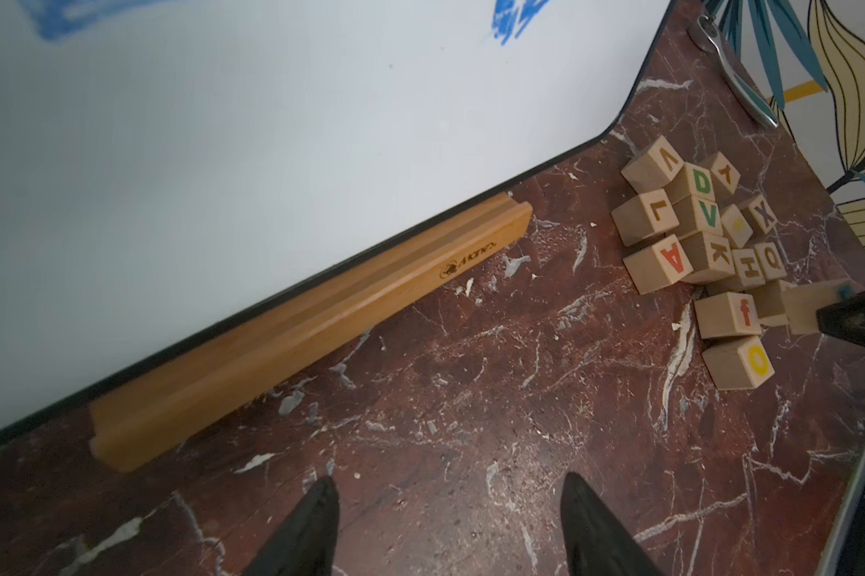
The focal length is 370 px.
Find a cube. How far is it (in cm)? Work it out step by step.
Pixel: (660, 263)
Edge pixels: (648, 247), (668, 285)
Apparent size = sqrt((668 - 648)**2 + (285 - 247)**2) = 43 px
Actual size ~ 3.0 cm
Distance from the camera = focal length * actual size / apparent size = 370 * 3.0 / 43 = 25.8 cm
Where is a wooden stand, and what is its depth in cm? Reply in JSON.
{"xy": [160, 408], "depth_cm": 11.8}
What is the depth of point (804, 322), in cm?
25.7
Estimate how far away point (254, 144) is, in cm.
10.4
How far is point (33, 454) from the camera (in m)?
0.147
